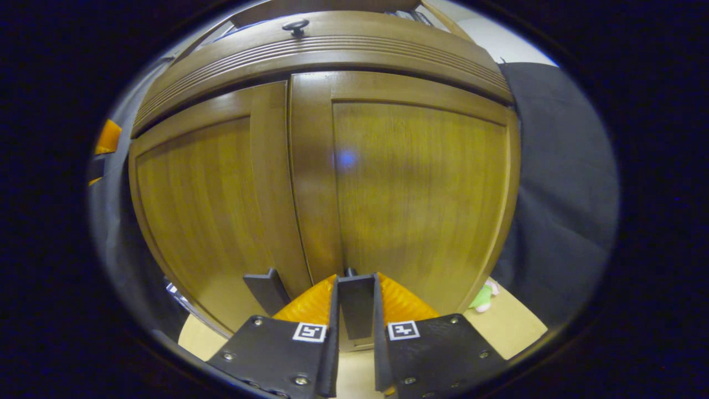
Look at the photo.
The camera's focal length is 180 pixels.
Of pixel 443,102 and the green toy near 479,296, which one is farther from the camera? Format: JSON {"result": "green toy near 479,296"}
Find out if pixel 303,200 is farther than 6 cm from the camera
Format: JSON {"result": true}
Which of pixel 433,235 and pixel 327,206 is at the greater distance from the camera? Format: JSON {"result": "pixel 433,235"}
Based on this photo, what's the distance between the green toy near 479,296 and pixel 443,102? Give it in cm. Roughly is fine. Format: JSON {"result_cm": 56}
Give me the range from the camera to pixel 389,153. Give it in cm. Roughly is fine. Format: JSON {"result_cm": 13}
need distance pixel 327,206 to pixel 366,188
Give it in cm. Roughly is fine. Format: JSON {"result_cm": 4}
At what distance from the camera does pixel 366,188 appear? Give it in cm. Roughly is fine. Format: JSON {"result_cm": 14}
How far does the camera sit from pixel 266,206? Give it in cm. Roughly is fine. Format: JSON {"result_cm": 13}
